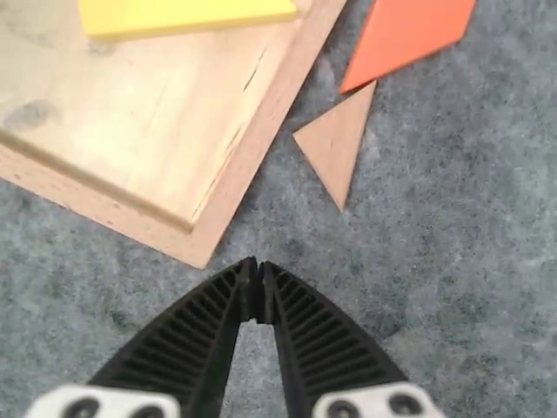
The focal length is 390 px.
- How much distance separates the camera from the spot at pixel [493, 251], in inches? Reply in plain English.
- Measured from the camera, the spot at pixel [493, 251] is 6.5 inches away.
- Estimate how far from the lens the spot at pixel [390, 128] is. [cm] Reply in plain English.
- The estimated depth of the spot at pixel [390, 128] from the camera is 15.2 centimetres.
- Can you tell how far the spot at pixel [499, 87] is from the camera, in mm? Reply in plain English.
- The range from the camera to the spot at pixel [499, 87] is 157 millimetres.
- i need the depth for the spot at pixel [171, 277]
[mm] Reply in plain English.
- The camera is separated from the spot at pixel [171, 277] by 147 millimetres.
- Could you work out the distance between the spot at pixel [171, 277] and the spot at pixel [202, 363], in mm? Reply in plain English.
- Straight-line distance, the spot at pixel [171, 277] to the spot at pixel [202, 363]: 65 millimetres.
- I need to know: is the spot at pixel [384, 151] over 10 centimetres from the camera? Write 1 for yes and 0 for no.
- 1
